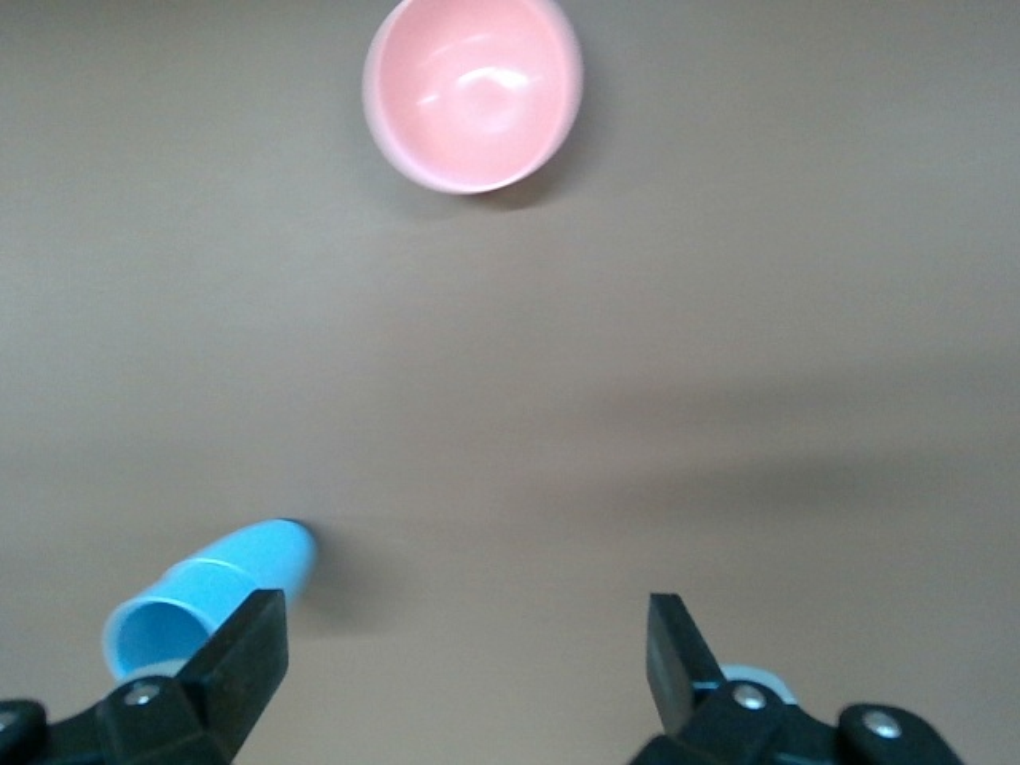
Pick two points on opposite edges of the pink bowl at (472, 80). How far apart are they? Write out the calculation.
True span ≈ 14.1 cm
Edge pixels: (364, 97), (579, 97)
Span in the image = 579 - 364 = 215 px
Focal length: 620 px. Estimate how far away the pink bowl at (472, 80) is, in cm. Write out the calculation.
Depth = focal length · true span / span in the image = 620 · 14.1 / 215 = 40.7 cm
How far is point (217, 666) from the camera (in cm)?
11.5
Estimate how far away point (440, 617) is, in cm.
51.8
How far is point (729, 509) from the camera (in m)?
0.48
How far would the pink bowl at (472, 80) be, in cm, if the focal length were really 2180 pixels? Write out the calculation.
Depth = focal length · true span / span in the image = 2180 · 14.1 / 215 = 143.0 cm
